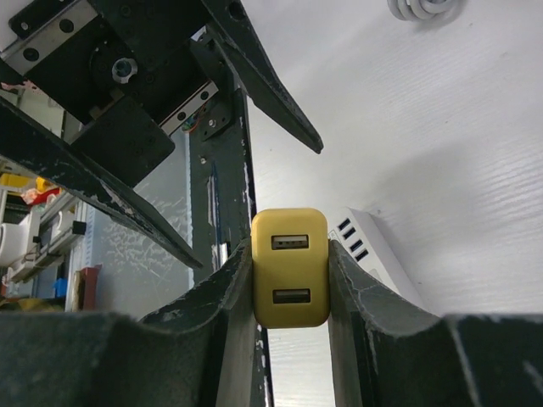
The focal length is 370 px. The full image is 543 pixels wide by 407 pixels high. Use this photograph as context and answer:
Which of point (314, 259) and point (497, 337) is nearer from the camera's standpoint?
point (497, 337)

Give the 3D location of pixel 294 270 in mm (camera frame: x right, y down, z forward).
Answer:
(8, 22, 120)

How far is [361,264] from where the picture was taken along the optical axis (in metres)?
0.282

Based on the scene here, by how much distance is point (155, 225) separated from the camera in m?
0.184

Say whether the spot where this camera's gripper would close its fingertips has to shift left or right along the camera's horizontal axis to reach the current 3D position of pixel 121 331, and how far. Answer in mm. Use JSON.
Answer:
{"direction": "left", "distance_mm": 23}

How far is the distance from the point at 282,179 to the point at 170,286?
24.0 cm

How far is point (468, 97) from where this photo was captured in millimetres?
278

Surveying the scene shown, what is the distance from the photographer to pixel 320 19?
41.8 cm

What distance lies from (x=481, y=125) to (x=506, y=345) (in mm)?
282

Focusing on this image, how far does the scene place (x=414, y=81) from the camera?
31.5 centimetres

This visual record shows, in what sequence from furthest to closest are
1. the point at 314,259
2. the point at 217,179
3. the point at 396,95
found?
the point at 217,179, the point at 396,95, the point at 314,259

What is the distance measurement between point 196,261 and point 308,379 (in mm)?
205

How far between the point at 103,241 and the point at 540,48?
2.355ft

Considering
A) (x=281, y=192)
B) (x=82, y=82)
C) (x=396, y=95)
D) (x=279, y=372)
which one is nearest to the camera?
(x=82, y=82)

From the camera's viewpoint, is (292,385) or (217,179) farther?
(217,179)

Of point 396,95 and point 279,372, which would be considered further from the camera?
point 279,372

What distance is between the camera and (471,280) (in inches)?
9.85

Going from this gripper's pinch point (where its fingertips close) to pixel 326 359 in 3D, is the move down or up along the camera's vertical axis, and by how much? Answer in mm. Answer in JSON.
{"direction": "down", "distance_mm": 122}

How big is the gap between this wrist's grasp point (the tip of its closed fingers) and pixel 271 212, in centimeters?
3.1

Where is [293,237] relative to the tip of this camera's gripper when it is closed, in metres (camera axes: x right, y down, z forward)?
(-0.001, -0.006, -0.028)

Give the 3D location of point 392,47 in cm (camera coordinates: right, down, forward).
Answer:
(11.4, -14.7, 33.9)

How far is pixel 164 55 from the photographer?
19.7 cm

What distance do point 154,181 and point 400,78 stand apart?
43.2 centimetres

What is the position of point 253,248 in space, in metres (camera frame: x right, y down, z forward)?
(-0.006, 0.015, 0.122)

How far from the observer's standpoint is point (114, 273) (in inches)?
25.91

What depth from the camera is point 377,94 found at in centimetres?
34.0

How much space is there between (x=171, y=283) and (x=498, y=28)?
0.471m
